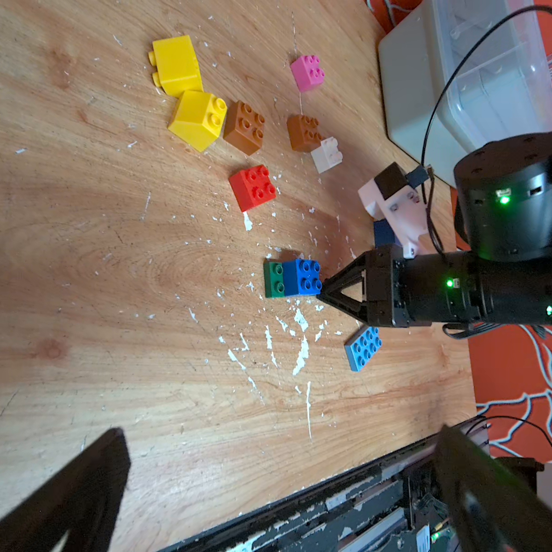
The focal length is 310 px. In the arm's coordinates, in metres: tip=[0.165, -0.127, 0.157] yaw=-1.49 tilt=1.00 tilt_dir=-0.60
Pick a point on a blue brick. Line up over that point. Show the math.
Blue brick: pixel (303, 277)
Going straight down, the gripper lands at: (118, 394)
Error right in the image ≈ 0.149 m
Error up in the image ≈ 0.089 m
Image right, in the arm's axes = (cos(yaw), sin(yaw)) = (cos(-1.49), sin(-1.49)) = (0.081, -0.997)
Image up, in the arm's axes = (-sin(yaw), cos(yaw)) = (0.997, 0.081)
Move = error right × image right + error up × image up = 0.149 × (0.081, -0.997) + 0.089 × (0.997, 0.081) = (0.101, -0.141) m
Target = tip + move = (0.165, -0.127) + (0.101, -0.141) = (0.266, -0.268) m
Length of the move = √(0.101² + (-0.141)²) = 0.173 m
Lined up already (within 0.02 m)? 0.173 ≥ 0.02, so no
